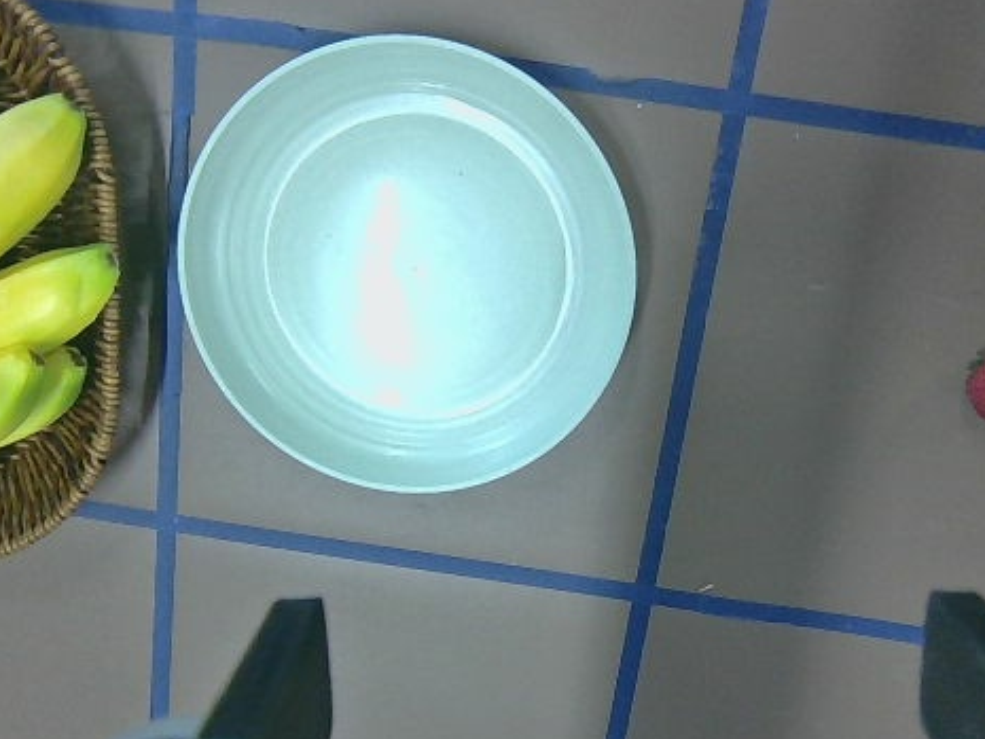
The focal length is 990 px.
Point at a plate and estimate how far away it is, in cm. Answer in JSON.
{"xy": [405, 242], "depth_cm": 43.9}
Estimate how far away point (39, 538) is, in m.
0.45
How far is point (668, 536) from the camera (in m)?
0.48
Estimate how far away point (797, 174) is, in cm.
42.9
